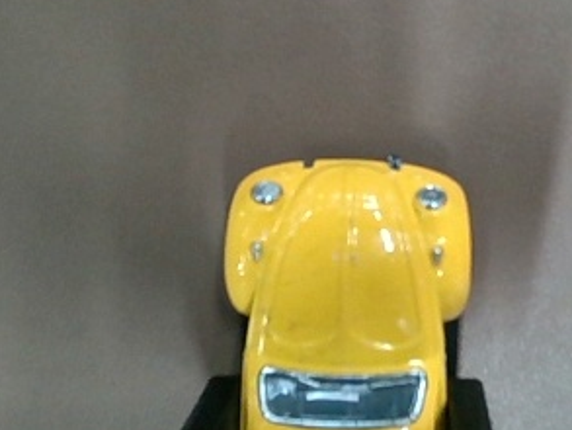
In this image, is the surface at 410,65 over 20 cm away from the camera?

Nope.

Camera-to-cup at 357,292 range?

Not in the image.

Find the yellow beetle car. Give the pixel, then the depth in centimetres.

342,358, 13.8 cm

What's the depth of the surface at 297,415 in this frame?

13.8 cm.

